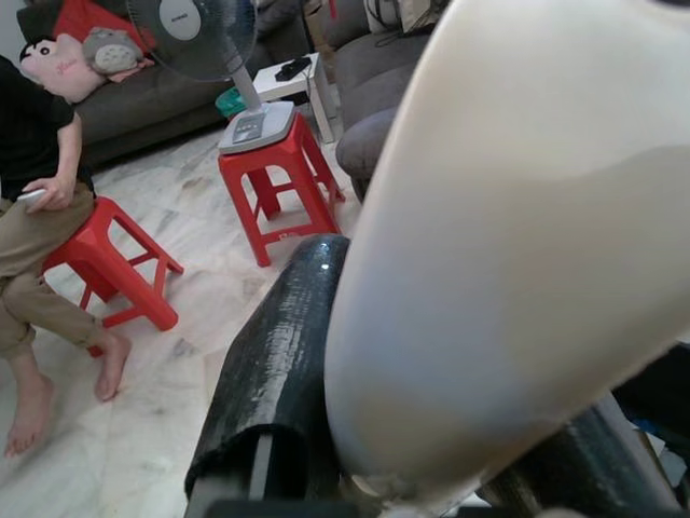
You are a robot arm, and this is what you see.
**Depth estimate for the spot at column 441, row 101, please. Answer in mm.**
62

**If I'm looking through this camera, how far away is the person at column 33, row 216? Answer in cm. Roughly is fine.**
110

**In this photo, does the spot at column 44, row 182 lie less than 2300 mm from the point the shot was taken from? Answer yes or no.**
yes

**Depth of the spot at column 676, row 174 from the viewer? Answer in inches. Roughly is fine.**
2

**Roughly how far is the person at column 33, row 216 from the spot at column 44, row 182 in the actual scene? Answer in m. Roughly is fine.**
0.09

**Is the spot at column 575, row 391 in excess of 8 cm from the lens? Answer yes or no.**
no

